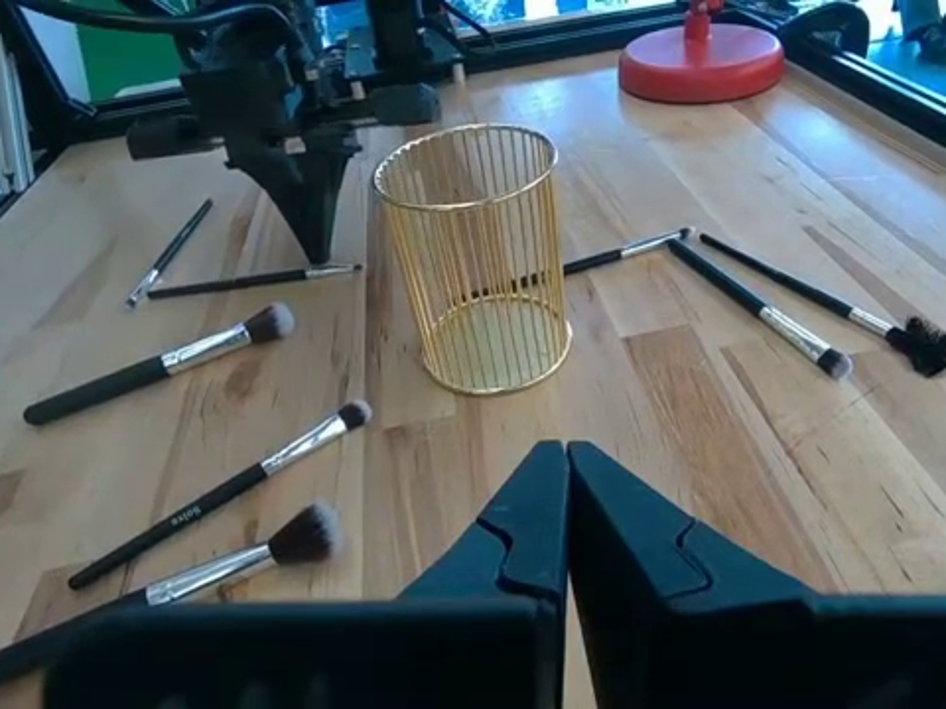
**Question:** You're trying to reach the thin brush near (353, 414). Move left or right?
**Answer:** Left.

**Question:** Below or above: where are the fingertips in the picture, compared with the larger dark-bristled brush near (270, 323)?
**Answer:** Below.

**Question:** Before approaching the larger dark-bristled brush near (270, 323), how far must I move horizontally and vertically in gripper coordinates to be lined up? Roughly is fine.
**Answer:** Left 6in, then down 2in.

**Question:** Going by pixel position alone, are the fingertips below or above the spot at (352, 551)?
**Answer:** Above.

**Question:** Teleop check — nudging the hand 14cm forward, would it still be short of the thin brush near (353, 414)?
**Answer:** Yes.

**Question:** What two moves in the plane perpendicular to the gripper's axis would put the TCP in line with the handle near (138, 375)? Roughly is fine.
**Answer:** Left 8in, then down 3in.

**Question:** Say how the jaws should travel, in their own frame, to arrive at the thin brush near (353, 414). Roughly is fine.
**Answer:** Left 3in, then down 3in, then forward 7in.

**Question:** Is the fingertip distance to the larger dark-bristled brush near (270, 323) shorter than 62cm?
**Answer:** Yes.

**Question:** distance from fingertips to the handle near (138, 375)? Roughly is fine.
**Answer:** Approx. 12in.

